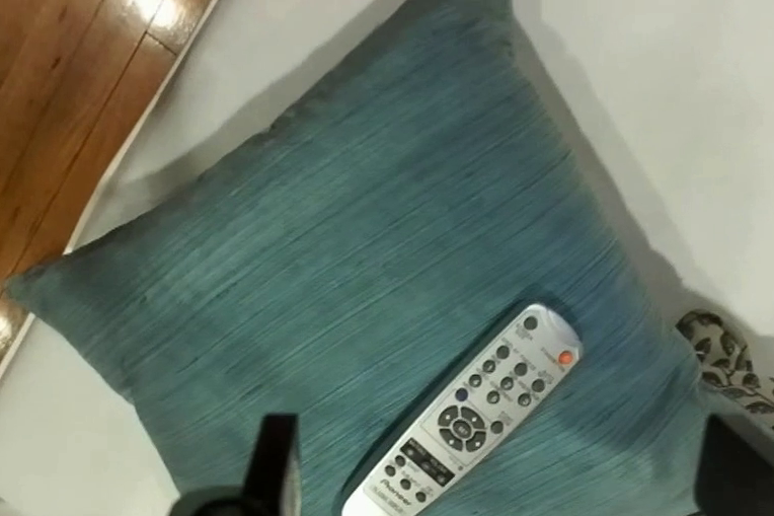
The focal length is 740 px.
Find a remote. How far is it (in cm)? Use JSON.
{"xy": [519, 365], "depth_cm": 40.6}
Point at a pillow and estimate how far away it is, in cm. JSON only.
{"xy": [294, 294], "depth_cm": 41.0}
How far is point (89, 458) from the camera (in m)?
0.639
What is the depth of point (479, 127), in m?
0.402
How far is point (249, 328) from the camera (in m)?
0.419
